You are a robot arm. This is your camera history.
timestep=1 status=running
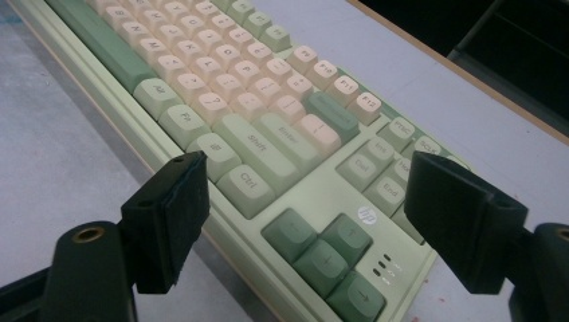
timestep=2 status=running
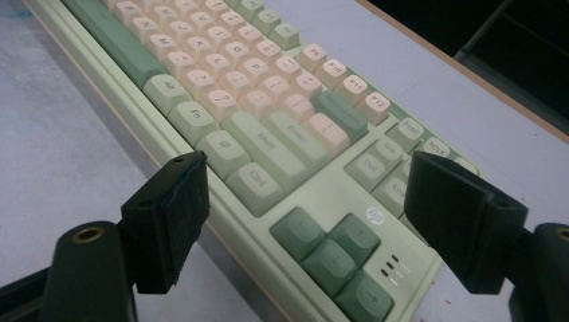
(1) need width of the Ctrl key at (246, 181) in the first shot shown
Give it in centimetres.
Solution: roughly 2.2 centimetres
